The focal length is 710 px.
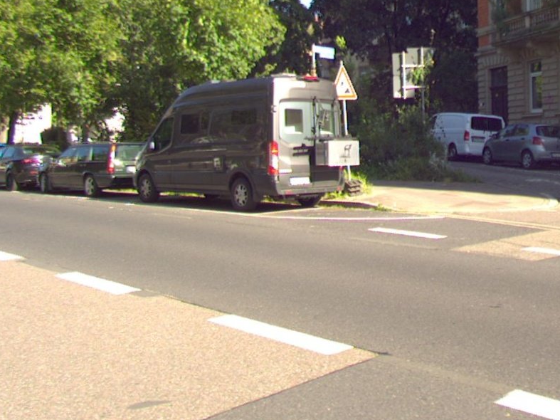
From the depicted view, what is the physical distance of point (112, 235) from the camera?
10415 mm

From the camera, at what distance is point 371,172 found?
20.0 metres

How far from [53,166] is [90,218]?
8.82 meters

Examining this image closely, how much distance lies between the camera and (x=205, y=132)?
15.8m

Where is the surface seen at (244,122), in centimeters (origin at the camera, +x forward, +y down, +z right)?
(1464, -172, -69)

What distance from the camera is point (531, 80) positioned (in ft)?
90.8

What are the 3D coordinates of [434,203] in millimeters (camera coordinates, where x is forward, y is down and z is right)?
(13647, -90, 2998)

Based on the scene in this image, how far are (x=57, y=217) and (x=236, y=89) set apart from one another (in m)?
4.13

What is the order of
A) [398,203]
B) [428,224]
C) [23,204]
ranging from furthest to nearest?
1. [23,204]
2. [398,203]
3. [428,224]

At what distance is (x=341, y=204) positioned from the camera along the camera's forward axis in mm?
14608

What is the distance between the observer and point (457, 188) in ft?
51.4

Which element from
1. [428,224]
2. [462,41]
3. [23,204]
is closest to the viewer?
[428,224]

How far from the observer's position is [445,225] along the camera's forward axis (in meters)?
10.7

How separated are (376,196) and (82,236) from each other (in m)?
6.43

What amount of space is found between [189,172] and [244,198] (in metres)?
2.09

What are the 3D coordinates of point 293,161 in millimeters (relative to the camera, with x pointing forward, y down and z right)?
(14211, -920, 284)

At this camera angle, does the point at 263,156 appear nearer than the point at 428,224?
No

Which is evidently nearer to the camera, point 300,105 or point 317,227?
point 317,227

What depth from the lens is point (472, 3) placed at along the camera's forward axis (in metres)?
36.7

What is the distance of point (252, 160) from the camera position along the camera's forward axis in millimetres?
14482

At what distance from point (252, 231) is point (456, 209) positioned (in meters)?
4.22

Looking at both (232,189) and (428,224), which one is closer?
(428,224)

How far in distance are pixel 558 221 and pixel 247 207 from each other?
6196 mm
